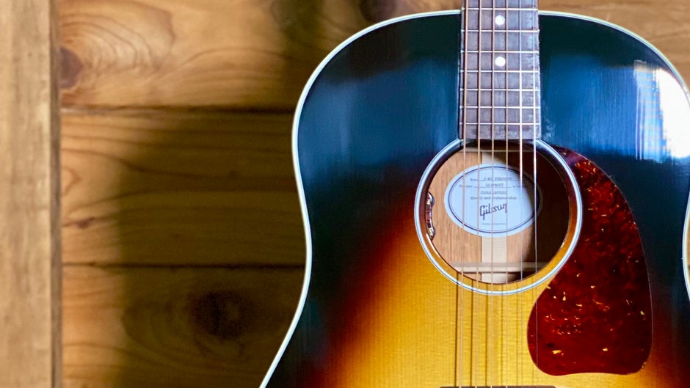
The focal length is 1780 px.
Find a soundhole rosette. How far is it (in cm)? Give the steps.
Pixel: (498, 214)
Endpoints: (416, 214), (580, 214)
Apparent size = 580 − 416 = 164 px
Physical size ≈ 12.1 cm
Distance = focal length × physical size / apparent size = 1780 × 12.1 / 164 = 131.3 cm
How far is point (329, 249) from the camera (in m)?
1.284
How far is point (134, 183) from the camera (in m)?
1.677
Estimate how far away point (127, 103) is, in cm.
166.9
